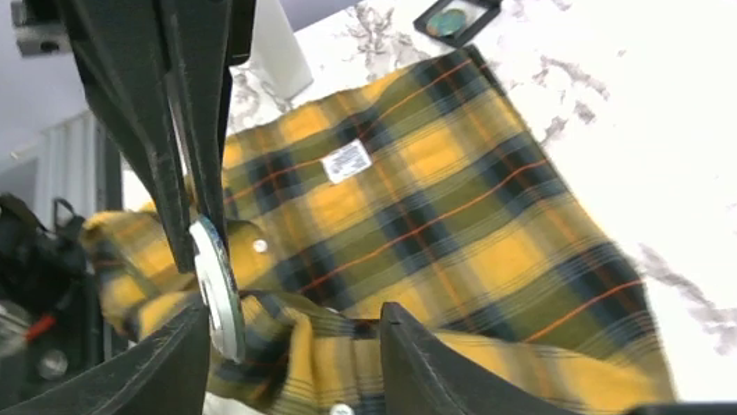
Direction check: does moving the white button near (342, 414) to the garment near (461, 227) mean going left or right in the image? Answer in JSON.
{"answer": "right"}
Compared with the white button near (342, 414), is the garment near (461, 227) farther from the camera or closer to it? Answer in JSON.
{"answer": "farther"}
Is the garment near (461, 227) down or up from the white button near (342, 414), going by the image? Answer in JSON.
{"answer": "up"}
